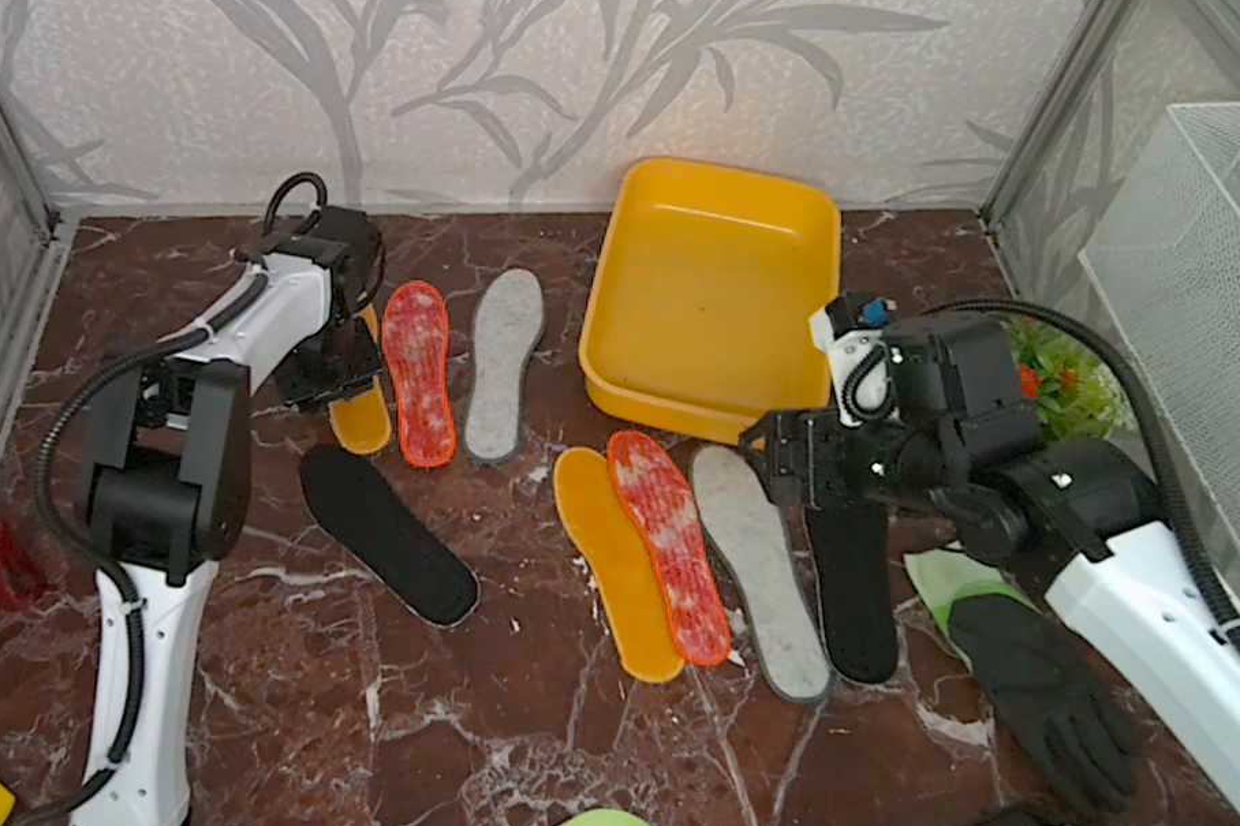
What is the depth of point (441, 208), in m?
1.25
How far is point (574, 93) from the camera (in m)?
1.14
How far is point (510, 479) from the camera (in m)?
1.00
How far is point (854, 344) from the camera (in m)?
0.69
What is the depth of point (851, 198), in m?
1.25
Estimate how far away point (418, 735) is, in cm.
84.5
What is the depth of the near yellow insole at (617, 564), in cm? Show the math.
Endpoints: (567, 448), (667, 681)
Physical size ~ 23.8 cm
Size in the image = sqrt((667 - 567)**2 + (681 - 448)**2) = 254 px
Focal length ~ 1010 px
Depth = focal length * physical size / size in the image = 1010 * 23.8 / 254 = 94.6 cm
